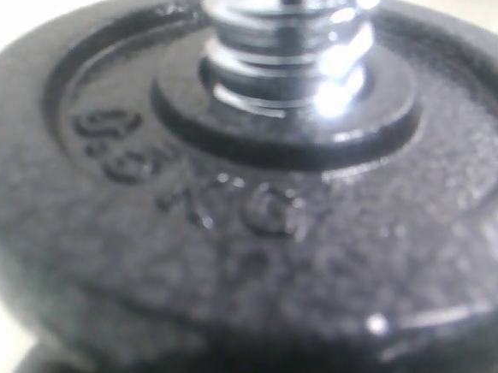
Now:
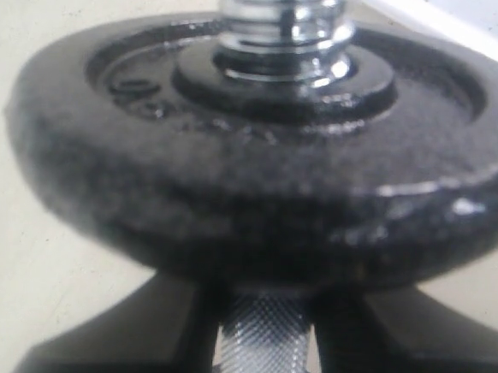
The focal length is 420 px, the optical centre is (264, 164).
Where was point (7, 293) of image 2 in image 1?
out of view
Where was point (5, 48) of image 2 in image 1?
out of view
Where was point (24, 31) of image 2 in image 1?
out of view
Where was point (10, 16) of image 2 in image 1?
out of view
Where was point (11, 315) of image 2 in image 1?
out of view
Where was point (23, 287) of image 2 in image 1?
out of view
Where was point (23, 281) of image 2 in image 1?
out of view
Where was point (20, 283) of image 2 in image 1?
out of view
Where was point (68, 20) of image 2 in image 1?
out of view
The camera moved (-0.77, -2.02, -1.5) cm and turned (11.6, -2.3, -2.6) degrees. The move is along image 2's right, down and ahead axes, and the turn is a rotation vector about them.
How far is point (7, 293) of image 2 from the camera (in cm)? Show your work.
Same point in image 1: out of view, so can't triangulate
Estimated depth ≈ 27.3 cm
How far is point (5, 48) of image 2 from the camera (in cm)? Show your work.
Same point in image 1: out of view, so can't triangulate
Estimated depth ≈ 31.4 cm
